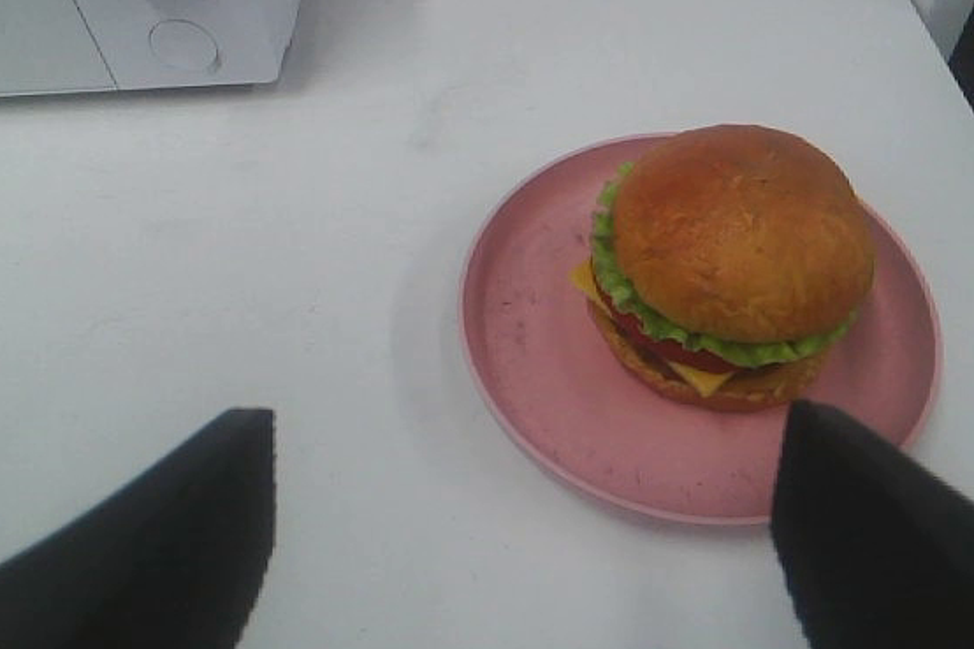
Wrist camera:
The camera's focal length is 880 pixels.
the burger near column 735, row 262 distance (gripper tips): 8.7 inches
